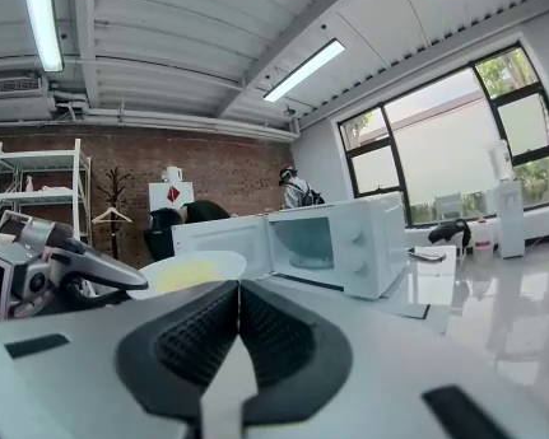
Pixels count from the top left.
The surface at [293, 14] has a depth from the camera of 3.7 ft.
Between the surface at [115, 76] and the surface at [406, 152], the more distant from the lens is the surface at [406, 152].
Taking depth into account, the surface at [406, 152] and the surface at [336, 83] are 4.5 ft apart.
The surface at [353, 112] lies at roughly 8.8 ft from the camera.
